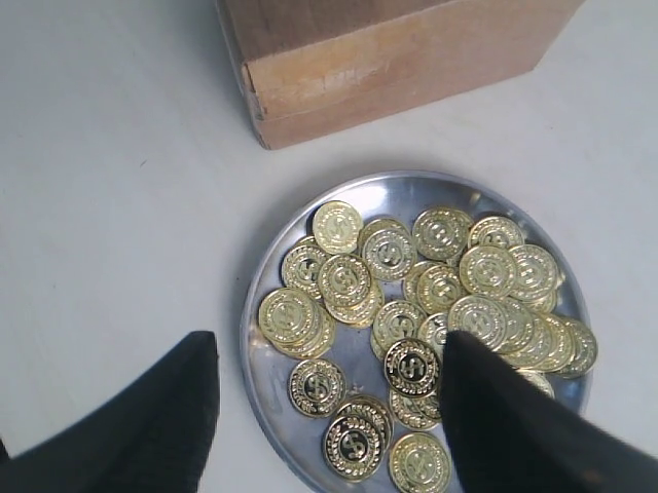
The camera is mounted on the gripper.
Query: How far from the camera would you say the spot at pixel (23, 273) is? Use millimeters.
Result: 330 millimetres.
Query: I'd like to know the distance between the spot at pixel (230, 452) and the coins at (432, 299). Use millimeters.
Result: 150 millimetres.
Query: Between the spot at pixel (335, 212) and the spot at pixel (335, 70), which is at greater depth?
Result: The spot at pixel (335, 212).
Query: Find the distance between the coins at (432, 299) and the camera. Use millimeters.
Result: 314 millimetres.
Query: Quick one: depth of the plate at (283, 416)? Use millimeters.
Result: 295 millimetres.
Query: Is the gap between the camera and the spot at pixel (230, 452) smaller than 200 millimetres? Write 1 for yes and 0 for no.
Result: 0
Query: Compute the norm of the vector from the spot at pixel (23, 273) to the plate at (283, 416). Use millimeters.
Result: 192 millimetres.
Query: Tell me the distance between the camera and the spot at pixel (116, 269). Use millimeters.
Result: 329 millimetres.
